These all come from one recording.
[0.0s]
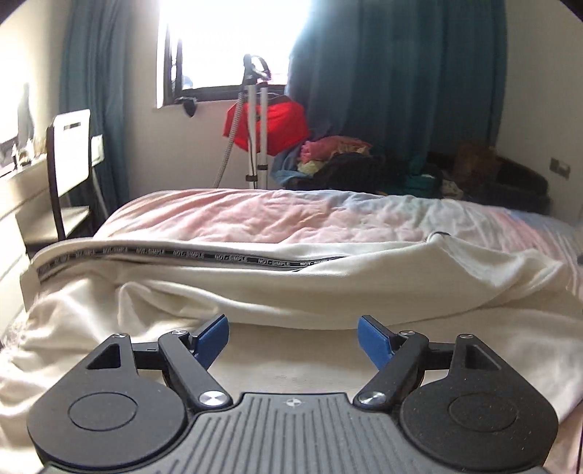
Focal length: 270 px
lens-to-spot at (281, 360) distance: 10 inches
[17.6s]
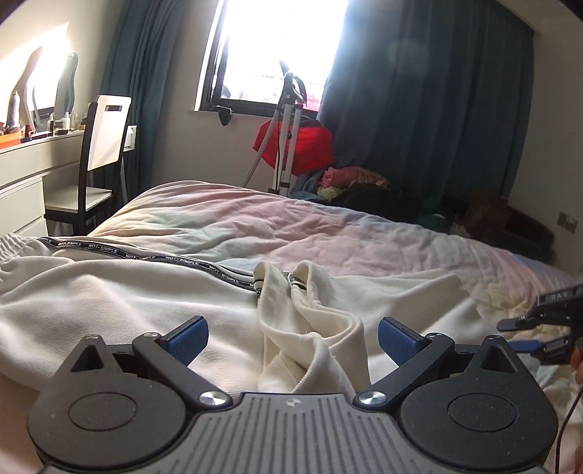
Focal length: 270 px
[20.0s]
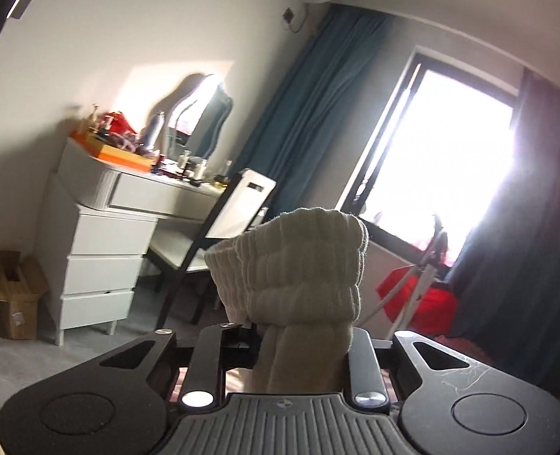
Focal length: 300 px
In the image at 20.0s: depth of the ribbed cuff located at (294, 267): 4 inches
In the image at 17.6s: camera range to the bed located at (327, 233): 23 inches
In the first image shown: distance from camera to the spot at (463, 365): 3 inches
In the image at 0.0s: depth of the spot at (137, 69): 48 inches
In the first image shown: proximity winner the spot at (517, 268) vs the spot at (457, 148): the spot at (517, 268)
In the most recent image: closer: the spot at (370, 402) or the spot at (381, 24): the spot at (370, 402)
